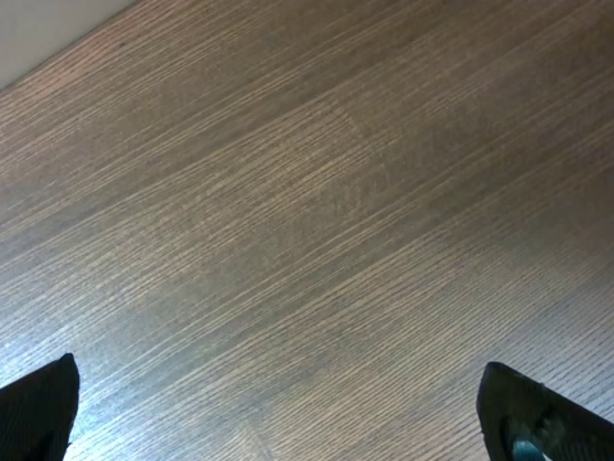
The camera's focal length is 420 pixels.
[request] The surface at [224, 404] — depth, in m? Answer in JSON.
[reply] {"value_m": 0.267}
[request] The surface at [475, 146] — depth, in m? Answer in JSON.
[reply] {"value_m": 0.293}
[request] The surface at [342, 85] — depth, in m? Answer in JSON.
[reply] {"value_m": 0.296}
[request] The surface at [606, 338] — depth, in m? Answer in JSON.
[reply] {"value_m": 0.279}
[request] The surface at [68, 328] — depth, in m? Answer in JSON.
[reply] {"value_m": 0.270}
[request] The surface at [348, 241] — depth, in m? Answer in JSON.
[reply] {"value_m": 0.282}
